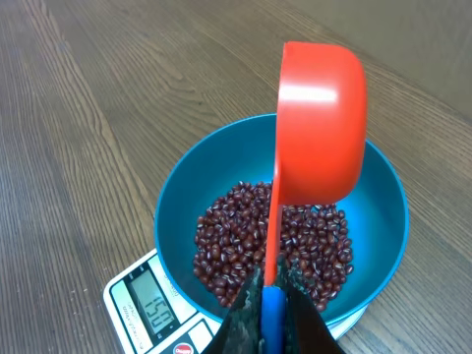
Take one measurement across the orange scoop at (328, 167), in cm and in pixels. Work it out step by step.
Physical span ≈ 3.0 cm
Edges: (274, 163), (360, 170)
Span in pixels = √((360 − 274)² + (170 − 163)²) = 86 px
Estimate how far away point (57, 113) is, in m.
0.434
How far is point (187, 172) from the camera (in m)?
0.245
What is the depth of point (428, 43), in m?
0.399
